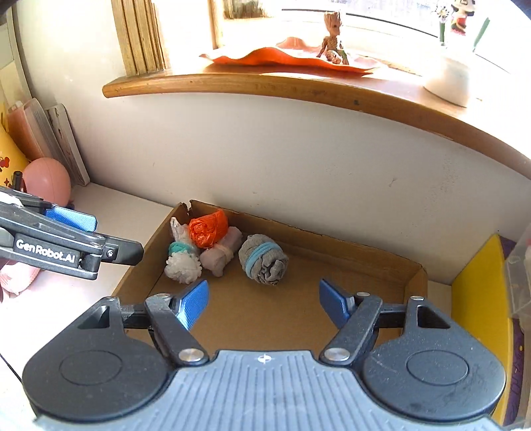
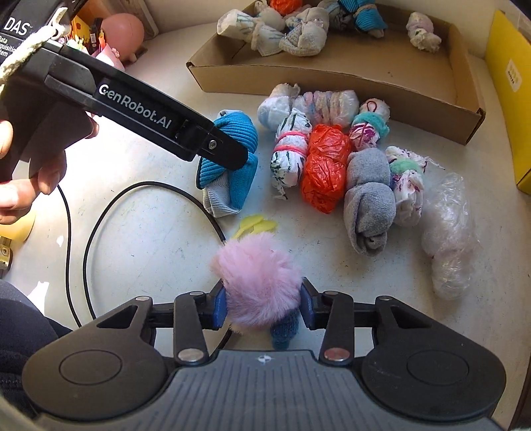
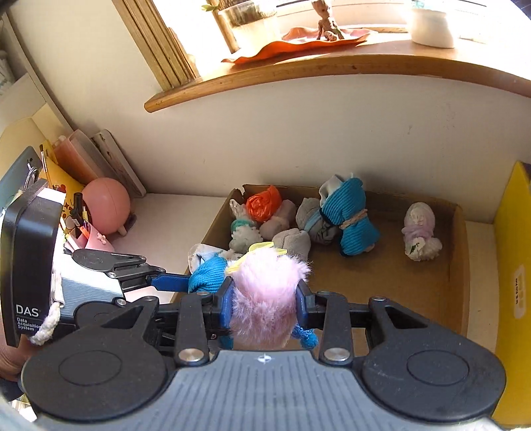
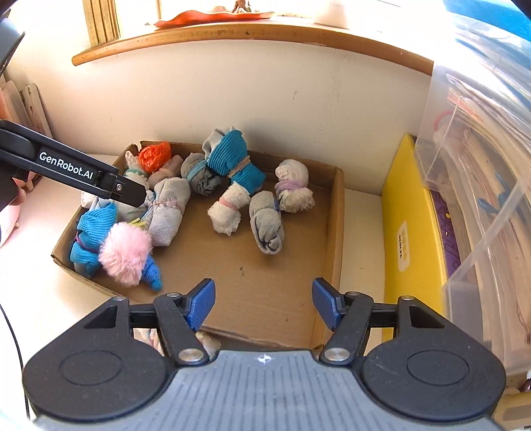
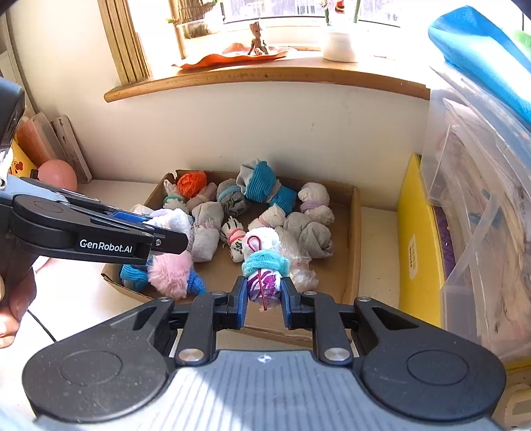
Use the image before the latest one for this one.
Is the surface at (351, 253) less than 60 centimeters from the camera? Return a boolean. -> true
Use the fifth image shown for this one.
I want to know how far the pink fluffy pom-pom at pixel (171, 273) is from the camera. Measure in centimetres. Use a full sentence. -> Measured from the camera, the pink fluffy pom-pom at pixel (171, 273) is 26 centimeters away.
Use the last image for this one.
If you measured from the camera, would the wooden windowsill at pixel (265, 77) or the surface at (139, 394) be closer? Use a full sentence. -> Measured from the camera, the closer of the wooden windowsill at pixel (265, 77) and the surface at (139, 394) is the surface at (139, 394).
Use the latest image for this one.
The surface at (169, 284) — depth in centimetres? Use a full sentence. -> The z-distance from the camera to the surface at (169, 284) is 25 centimeters.
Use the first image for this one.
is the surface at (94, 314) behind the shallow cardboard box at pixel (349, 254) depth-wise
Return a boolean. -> false
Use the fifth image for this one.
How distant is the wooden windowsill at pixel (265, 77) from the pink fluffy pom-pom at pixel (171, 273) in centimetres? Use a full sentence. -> A string stretched from the pink fluffy pom-pom at pixel (171, 273) to the wooden windowsill at pixel (265, 77) would measure 24 centimeters.
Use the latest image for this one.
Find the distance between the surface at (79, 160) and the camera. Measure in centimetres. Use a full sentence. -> The camera's distance to the surface at (79, 160) comes out to 40 centimeters.
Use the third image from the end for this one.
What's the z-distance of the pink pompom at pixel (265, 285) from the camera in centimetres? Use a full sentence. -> The distance between the lens and the pink pompom at pixel (265, 285) is 12 centimeters.
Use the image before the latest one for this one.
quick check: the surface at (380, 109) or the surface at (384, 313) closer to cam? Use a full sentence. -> When the surface at (380, 109) and the surface at (384, 313) are compared by distance to the camera, the closer is the surface at (384, 313).
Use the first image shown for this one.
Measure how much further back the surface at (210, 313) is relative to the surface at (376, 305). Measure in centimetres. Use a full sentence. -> Subtracting the depth of the surface at (376, 305) from that of the surface at (210, 313) gives 27 centimeters.
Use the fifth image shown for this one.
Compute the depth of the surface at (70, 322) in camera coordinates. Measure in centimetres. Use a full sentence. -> The surface at (70, 322) has a depth from the camera of 27 centimeters.
